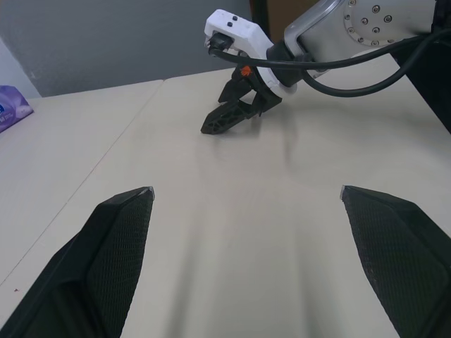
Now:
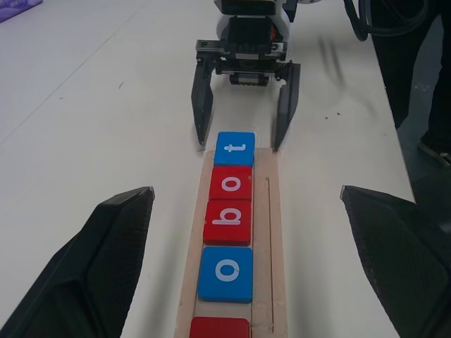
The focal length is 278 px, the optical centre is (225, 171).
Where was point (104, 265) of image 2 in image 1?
on the gripper
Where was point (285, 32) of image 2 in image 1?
moved
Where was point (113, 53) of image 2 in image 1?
[100, 184]
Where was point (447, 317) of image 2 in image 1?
on the gripper
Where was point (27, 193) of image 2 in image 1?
out of view
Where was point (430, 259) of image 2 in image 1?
on the gripper
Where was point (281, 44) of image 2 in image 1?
moved
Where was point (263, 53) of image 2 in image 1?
moved
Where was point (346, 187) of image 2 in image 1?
on the gripper
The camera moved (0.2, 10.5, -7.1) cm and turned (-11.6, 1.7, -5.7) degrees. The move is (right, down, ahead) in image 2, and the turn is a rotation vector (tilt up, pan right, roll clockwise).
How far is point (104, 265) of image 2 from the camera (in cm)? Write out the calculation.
Same point in image 1: it moves with the camera, so can't triangulate
Depth ≈ 6.5 cm
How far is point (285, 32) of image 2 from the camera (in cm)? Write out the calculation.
Same point in image 1: it moved, so can't triangulate
Depth ≈ 23.2 cm
